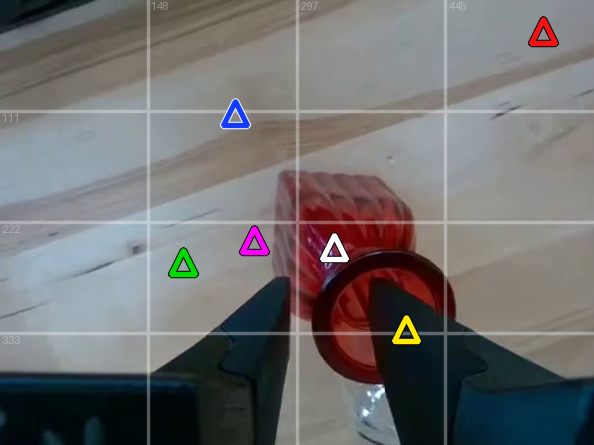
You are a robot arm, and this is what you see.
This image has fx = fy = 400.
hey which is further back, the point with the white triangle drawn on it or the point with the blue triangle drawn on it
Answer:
the point with the blue triangle drawn on it
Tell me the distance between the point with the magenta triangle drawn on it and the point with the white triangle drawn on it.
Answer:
94 millimetres
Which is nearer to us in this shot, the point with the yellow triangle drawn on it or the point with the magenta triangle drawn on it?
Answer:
the point with the yellow triangle drawn on it
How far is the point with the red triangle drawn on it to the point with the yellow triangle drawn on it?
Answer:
189 millimetres
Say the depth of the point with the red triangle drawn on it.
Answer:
193 millimetres
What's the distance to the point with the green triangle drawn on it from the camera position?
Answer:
206 millimetres
